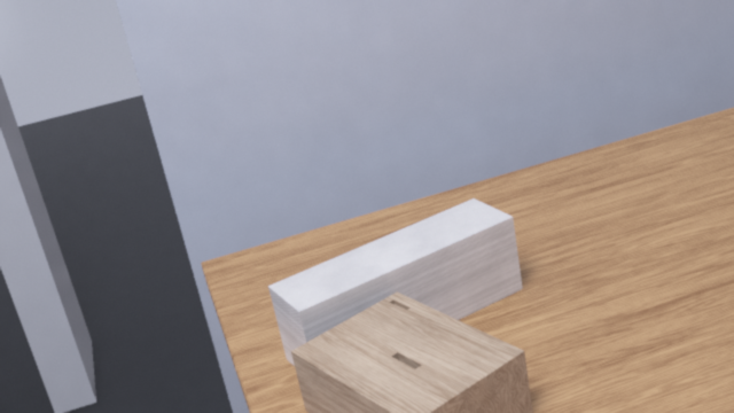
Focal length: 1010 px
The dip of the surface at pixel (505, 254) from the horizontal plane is 90°.
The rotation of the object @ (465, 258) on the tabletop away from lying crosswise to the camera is 30°.
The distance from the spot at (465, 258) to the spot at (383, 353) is 180 millimetres.
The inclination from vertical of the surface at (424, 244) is 90°.
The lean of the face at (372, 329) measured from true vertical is 90°.
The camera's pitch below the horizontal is 24°.
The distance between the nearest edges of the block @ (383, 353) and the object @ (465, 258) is 6 millimetres.
